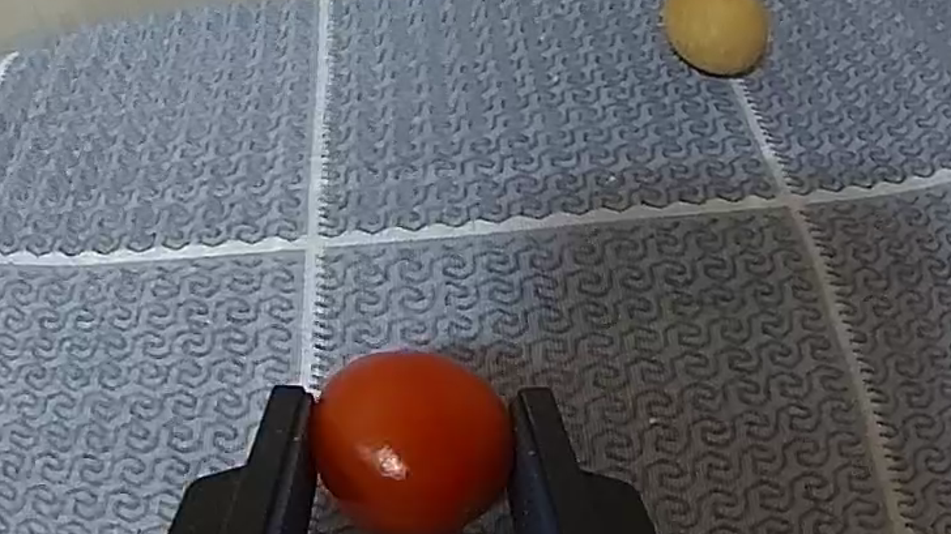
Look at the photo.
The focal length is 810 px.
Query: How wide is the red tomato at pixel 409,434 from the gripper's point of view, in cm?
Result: 2.7 centimeters
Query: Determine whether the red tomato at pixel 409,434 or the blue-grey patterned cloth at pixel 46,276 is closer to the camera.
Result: Going with the red tomato.
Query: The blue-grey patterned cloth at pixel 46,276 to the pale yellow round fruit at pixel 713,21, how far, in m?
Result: Close to 0.177 meters.
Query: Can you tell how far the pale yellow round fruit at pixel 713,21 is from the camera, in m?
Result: The depth is 0.193 meters.
